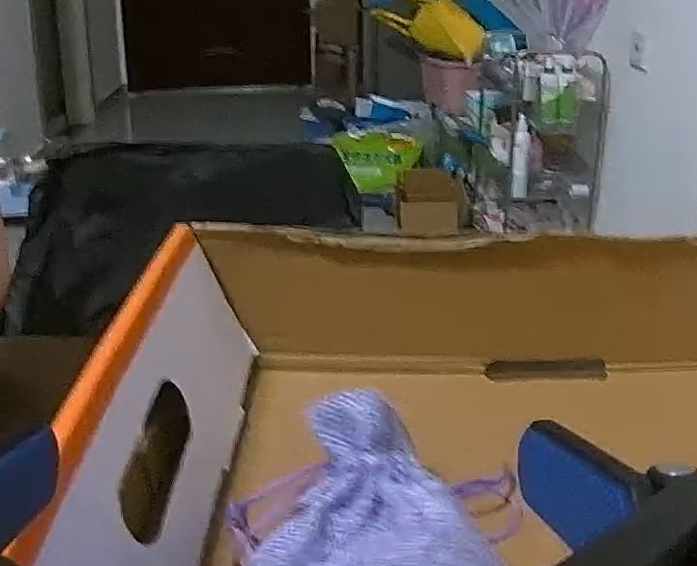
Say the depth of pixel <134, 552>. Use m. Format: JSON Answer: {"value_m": 0.18}
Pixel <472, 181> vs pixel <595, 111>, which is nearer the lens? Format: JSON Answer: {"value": "pixel <595, 111>"}
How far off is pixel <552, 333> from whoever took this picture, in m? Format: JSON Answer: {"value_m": 0.32}
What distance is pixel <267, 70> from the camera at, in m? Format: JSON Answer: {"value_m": 4.38}
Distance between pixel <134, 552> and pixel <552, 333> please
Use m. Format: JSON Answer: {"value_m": 0.21}
